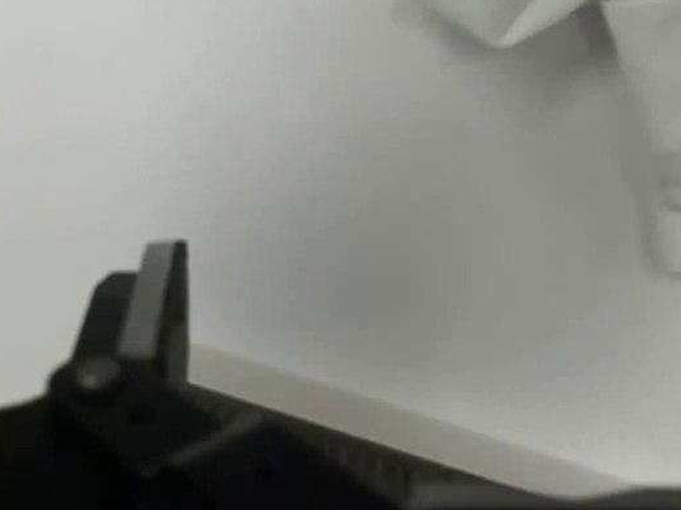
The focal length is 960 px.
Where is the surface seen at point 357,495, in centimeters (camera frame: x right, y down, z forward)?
(0.1, 2.2, 9.2)

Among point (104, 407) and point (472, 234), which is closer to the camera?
point (104, 407)

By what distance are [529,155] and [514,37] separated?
4.64 inches

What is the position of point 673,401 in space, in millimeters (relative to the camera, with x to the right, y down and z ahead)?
(212, 92, 640)

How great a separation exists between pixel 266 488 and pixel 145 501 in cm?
1.6

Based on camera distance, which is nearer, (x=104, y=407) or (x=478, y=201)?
(x=104, y=407)

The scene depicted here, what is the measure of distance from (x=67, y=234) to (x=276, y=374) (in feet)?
0.56

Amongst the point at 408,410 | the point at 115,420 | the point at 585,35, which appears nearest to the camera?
the point at 115,420

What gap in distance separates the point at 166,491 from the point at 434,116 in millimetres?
503

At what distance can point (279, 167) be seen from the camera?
0.60 m

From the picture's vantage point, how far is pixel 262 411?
2.056ft

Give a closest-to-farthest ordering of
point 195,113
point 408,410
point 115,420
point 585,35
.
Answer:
point 115,420
point 585,35
point 195,113
point 408,410

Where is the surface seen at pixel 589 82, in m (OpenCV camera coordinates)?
(0.145, -0.102, 0.566)

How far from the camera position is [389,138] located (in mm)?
590

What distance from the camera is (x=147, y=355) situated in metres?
0.12

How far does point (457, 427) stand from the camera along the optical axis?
660 millimetres

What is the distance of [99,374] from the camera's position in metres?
0.11

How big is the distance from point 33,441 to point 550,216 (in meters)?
0.52

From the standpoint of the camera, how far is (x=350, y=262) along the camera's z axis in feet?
2.05

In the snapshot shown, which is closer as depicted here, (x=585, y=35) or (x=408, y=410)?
(x=585, y=35)

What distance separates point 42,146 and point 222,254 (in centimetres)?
13.8

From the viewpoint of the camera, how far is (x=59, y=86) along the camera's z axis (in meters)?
0.60

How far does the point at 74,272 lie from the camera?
64.7cm
